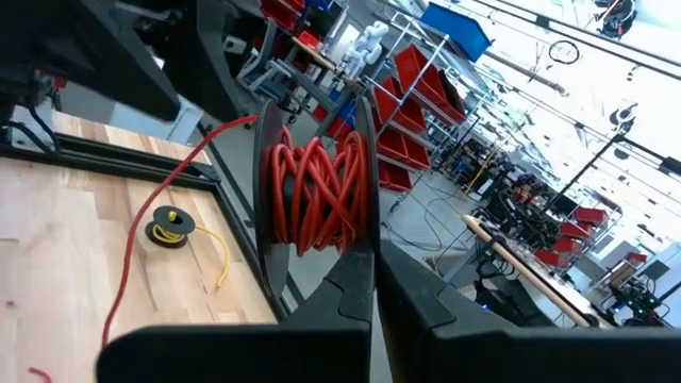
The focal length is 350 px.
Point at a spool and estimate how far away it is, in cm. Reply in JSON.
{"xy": [171, 227], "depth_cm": 54.6}
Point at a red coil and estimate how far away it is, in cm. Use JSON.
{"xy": [332, 180], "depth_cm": 11.4}
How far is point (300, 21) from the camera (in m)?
4.137
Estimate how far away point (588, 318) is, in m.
1.799
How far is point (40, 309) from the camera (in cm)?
37.0
